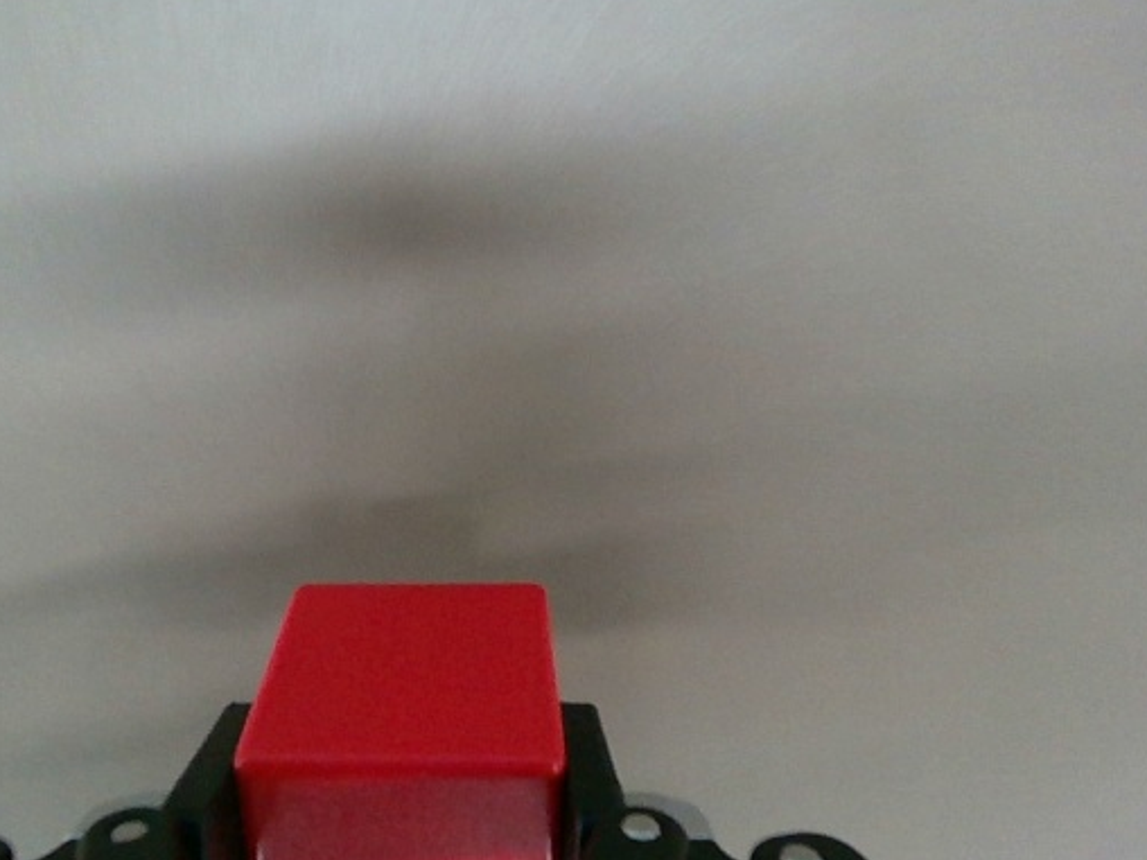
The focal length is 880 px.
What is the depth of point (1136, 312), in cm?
20.7
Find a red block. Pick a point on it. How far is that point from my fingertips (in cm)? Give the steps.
Where the fingertips would meet: pixel (408, 749), depth ~ 16.4 cm
Red block: pixel (403, 748), depth ~ 12.8 cm
Forward = object depth - fingertip depth = 12.8 - 16.4 = -3.6 cm
Right of the fingertips ~ 0.1 cm
Down from the fingertips ~ -1.4 cm
Distance = sqrt(forward**2 + right**2 + down**2) = sqrt((-3.6)**2 + 0.1**2 + (-1.4)**2) = 3.9 cm
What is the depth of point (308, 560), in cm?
22.1
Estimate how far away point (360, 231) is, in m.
0.192
